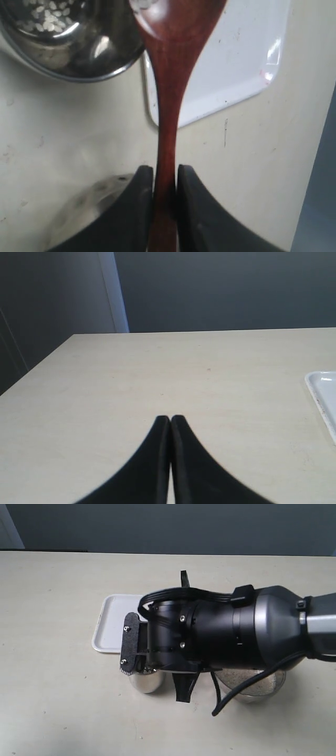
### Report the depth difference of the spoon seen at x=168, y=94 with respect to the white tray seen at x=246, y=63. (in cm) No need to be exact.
Around -20 centimetres, I think.

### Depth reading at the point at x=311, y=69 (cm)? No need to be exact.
It's 41 centimetres away.

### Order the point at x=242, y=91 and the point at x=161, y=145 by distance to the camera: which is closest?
The point at x=161, y=145 is nearer.

